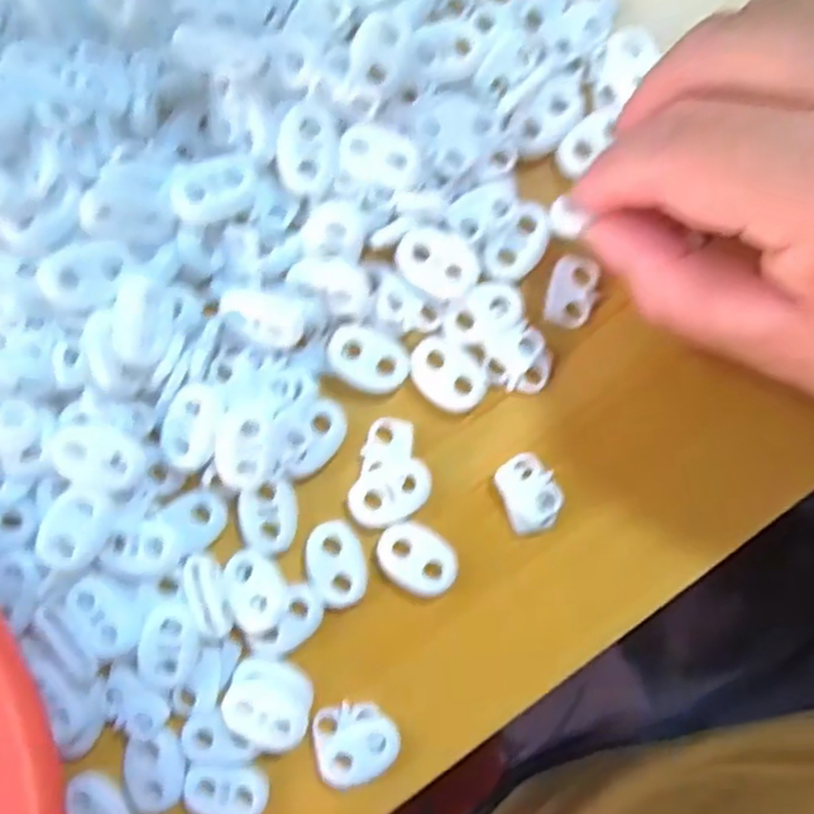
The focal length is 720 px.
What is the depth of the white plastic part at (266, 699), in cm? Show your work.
Opposite edges: (267, 658), (267, 753)
Actual size ~ 2.4 cm
Apparent size = 753 - 658 = 95 px
Depth = focal length * actual size / apparent size = 720 * 2.4 / 95 = 18.2 cm
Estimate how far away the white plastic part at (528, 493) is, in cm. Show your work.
Opposite edges: (515, 456), (545, 530)
Actual size ~ 2.2 cm
Apparent size = sqrt((545 - 515)**2 + (530 - 456)**2) = 80 px
Depth = focal length * actual size / apparent size = 720 * 2.2 / 80 = 19.8 cm
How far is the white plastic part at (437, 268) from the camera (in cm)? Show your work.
Opposite edges: (402, 238), (473, 285)
Actual size ~ 2.3 cm
Apparent size = sqrt((473 - 402)**2 + (285 - 238)**2) = 85 px
Depth = focal length * actual size / apparent size = 720 * 2.3 / 85 = 19.5 cm
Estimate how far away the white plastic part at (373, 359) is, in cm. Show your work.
Opposite edges: (327, 359), (409, 359)
Actual size ~ 2.2 cm
Apparent size = 409 - 327 = 82 px
Depth = focal length * actual size / apparent size = 720 * 2.2 / 82 = 19.3 cm
